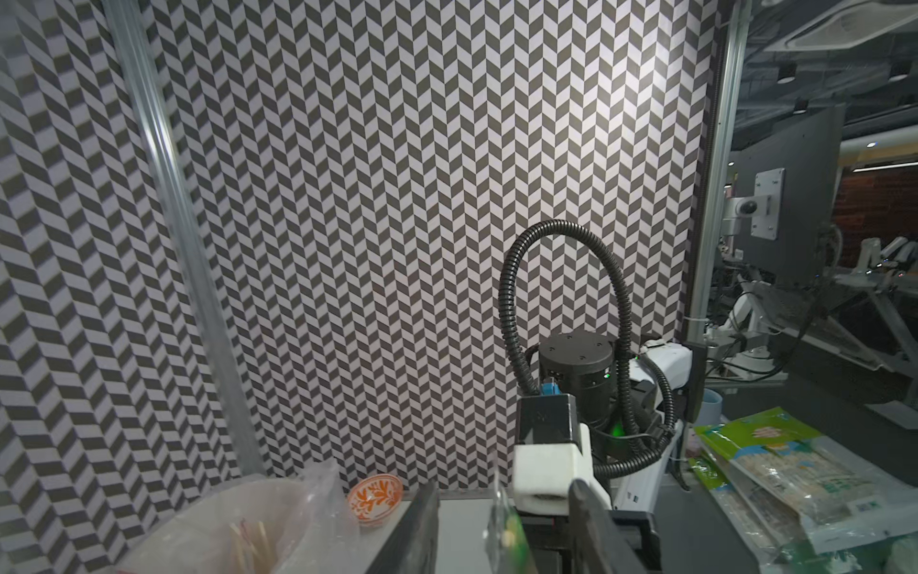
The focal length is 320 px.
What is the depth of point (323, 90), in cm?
55.4
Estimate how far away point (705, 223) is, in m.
0.589
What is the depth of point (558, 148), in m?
0.578
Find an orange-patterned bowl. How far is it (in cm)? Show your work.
Pixel: (374, 499)
Endpoints: (364, 479), (389, 515)
Span in pixels = √((389 - 364)² + (515 - 479)²) = 44 px
True span ≈ 9.3 cm
Depth = focal length × true span / span in pixels = 320 × 9.3 / 44 = 67.6 cm
